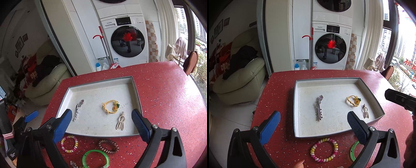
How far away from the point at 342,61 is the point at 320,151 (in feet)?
4.359

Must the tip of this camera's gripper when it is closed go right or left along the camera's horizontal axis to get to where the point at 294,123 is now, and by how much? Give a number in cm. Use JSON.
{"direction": "left", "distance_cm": 4.6}

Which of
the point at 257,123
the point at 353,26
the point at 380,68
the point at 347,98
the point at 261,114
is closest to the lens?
the point at 257,123

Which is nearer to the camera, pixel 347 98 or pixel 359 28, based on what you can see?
pixel 347 98

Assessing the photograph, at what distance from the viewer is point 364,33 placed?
970mm

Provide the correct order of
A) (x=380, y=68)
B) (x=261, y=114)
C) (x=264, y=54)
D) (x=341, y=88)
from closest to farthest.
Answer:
1. (x=261, y=114)
2. (x=341, y=88)
3. (x=380, y=68)
4. (x=264, y=54)

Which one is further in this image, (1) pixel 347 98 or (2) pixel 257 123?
(1) pixel 347 98

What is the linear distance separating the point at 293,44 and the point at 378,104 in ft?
3.921

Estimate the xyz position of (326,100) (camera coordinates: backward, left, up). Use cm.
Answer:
(-27.5, -4.4, -4.2)

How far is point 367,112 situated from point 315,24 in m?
1.118

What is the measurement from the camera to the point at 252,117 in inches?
29.20

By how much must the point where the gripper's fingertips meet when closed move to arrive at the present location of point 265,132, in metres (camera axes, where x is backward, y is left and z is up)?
(0.066, 0.050, -0.012)

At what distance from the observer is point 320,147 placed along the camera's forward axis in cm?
16.2

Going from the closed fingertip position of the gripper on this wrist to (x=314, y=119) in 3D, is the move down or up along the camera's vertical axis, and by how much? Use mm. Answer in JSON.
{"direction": "down", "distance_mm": 57}

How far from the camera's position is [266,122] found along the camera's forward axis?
74 mm

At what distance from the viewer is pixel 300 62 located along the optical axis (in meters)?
1.220

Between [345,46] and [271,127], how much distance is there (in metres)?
1.322

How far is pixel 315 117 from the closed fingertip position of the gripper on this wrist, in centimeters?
11.0

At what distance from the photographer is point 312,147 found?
0.511 ft

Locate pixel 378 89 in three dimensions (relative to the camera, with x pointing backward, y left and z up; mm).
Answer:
(-328, -357, -4)

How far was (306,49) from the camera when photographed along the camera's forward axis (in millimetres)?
1095

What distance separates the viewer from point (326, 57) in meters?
1.172

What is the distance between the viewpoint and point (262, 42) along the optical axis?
0.672 m

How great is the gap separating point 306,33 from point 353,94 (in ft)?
3.441

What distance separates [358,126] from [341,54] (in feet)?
4.242

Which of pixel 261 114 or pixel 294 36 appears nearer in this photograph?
pixel 261 114

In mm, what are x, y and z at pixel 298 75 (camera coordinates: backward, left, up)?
(-399, 73, 67)
